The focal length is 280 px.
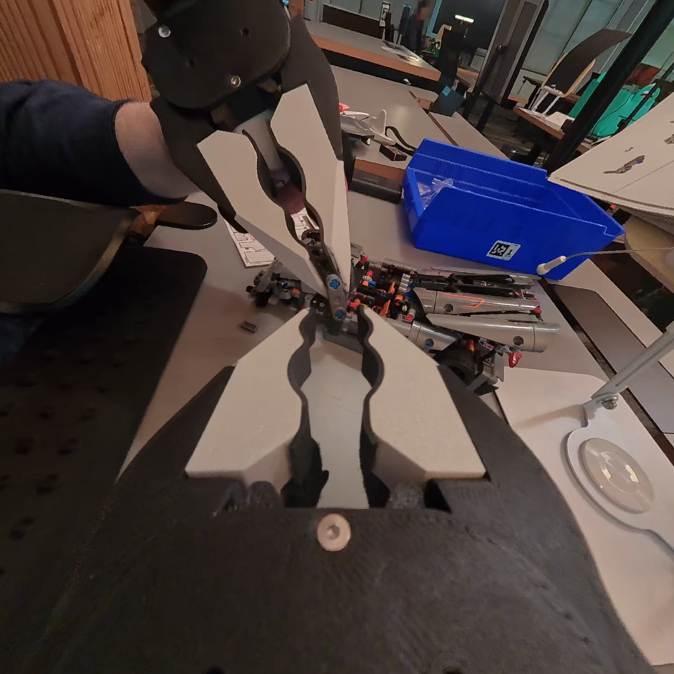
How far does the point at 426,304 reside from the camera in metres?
0.264

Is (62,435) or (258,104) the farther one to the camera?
(62,435)

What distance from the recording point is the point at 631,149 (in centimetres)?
25.6

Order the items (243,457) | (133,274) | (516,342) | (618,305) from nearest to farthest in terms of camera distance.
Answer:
(243,457) < (516,342) < (133,274) < (618,305)

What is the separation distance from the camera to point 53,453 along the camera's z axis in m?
0.176

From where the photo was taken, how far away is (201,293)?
0.309m

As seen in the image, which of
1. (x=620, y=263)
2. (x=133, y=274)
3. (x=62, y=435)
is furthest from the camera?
(x=620, y=263)

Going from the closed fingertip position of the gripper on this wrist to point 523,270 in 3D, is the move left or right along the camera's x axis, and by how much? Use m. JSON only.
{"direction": "right", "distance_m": 0.313}

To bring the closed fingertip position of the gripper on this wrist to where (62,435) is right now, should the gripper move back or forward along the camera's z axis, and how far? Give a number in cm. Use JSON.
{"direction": "forward", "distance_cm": 3.0}

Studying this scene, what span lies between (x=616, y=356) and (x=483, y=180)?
37.9 centimetres

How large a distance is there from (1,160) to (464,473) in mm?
383

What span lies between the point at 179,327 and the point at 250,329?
2.53 inches

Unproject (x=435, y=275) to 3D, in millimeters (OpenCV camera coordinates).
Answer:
(101, -63, 289)

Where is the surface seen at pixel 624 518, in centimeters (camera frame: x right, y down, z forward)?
(23.6, 14.9, 23.2)

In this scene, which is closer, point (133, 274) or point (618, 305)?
point (133, 274)

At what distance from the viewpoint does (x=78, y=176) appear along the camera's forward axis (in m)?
0.238

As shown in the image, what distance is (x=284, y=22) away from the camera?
0.135 meters

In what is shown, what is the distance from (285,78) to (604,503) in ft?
1.245

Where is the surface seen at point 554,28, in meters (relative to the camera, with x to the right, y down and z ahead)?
(3.696, -5.233, 4.799)

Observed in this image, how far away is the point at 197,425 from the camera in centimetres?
7.3

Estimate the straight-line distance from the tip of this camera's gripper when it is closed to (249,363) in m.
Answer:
0.070

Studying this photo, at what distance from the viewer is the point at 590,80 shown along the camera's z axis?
2.908 meters

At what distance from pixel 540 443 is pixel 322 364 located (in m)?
0.222

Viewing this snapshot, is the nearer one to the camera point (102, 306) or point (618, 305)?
point (102, 306)

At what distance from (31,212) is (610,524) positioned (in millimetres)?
508

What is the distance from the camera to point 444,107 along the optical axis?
3.716 ft

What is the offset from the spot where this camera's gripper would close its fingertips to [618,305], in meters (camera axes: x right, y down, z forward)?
(0.471, -0.038, 0.322)
